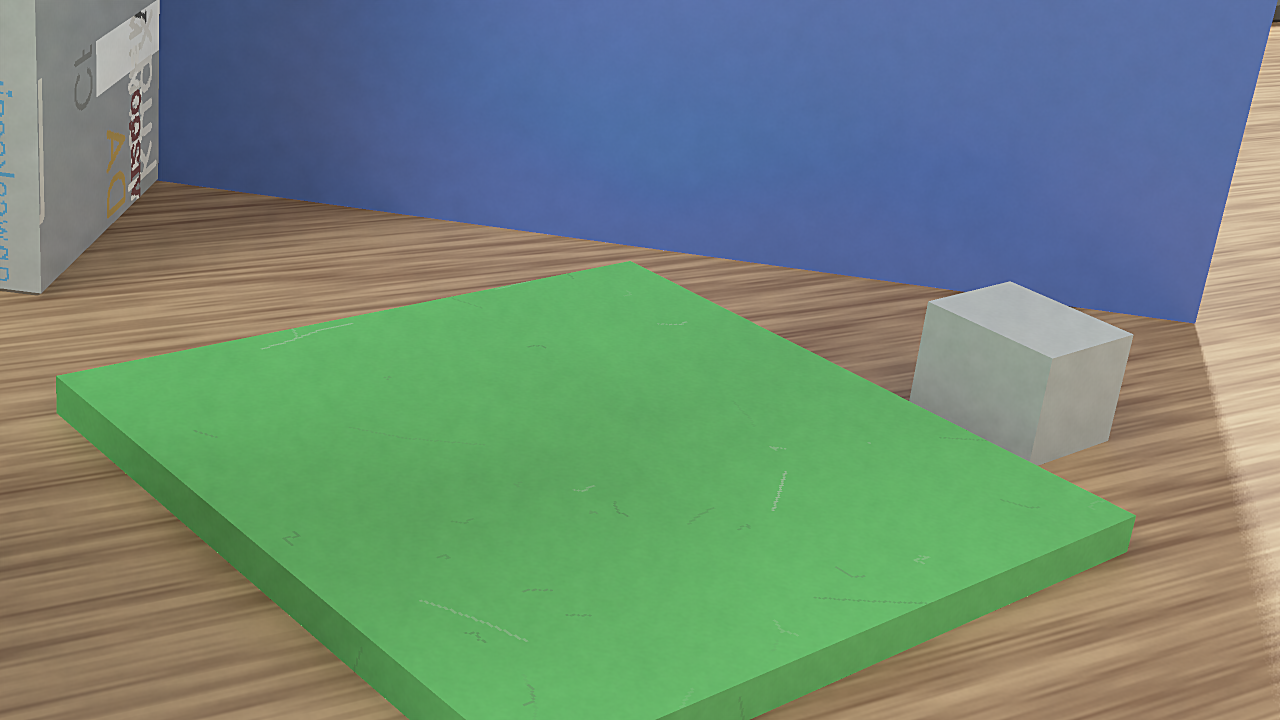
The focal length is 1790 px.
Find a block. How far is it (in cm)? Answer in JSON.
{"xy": [1020, 370], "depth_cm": 26.3}
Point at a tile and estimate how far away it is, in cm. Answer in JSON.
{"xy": [585, 500], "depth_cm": 22.9}
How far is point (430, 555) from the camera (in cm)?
21.2
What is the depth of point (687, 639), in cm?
20.1
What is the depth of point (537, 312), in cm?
28.5
